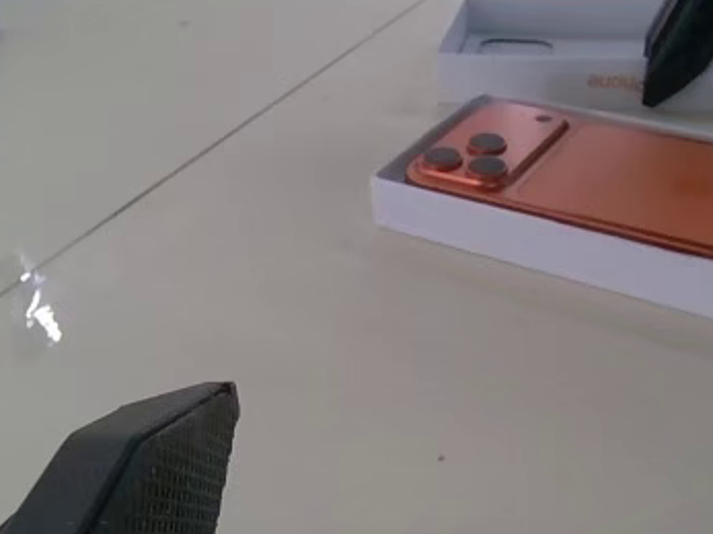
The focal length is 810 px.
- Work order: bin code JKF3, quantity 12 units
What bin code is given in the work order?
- The bin code in the work order is JKF3.
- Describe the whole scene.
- An orange phone with three round camera lenses lies face down in an open white box, with another white box part behind it. They rest on a pale, glossy tiled surface with a dark line running across it. Dark gripper fingers show at the lower left and upper right edges.
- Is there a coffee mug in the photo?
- No, there is no coffee mug in view.
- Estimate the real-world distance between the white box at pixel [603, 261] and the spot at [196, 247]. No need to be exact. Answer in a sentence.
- The Euclidean distance from the white box at pixel [603, 261] to the spot at [196, 247] measures 6 inches.
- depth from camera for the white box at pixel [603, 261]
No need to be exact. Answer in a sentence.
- The white box at pixel [603, 261] has a depth from the camera of 10 inches.
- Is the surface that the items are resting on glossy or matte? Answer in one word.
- Glossy
